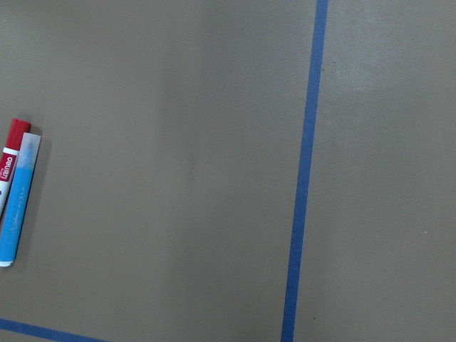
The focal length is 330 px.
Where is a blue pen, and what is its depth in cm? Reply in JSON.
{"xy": [19, 190], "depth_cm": 32.4}
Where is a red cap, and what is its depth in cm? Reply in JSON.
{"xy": [19, 127], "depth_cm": 33.1}
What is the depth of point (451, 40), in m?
0.281
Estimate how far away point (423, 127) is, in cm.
27.8
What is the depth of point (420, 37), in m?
0.286
